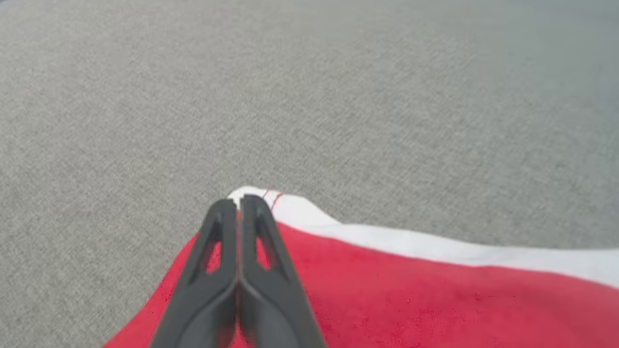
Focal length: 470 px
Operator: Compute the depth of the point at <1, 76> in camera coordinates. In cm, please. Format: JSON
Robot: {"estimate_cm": 28.7}
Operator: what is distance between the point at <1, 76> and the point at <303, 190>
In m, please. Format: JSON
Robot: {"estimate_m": 0.236}
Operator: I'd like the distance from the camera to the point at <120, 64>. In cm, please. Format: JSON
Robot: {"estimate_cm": 27.9}
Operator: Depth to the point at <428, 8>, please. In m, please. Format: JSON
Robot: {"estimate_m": 0.309}
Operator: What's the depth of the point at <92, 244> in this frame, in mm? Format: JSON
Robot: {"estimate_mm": 187}
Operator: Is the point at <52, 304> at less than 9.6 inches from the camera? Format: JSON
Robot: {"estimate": true}
